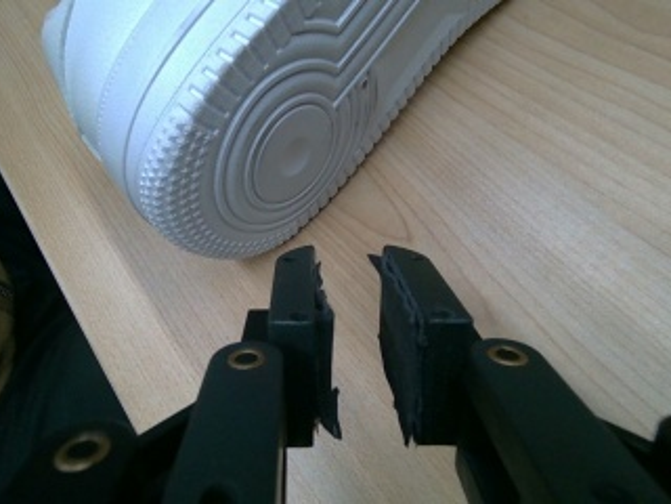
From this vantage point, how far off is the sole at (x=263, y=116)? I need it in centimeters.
about 11.7 centimeters
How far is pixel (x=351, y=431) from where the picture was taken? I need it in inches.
about 5.7 inches
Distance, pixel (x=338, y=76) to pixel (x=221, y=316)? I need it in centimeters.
about 9.4 centimeters
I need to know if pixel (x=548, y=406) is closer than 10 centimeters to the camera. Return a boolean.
true
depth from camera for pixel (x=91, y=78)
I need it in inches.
about 4.9 inches
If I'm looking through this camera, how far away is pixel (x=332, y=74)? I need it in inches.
about 5.0 inches
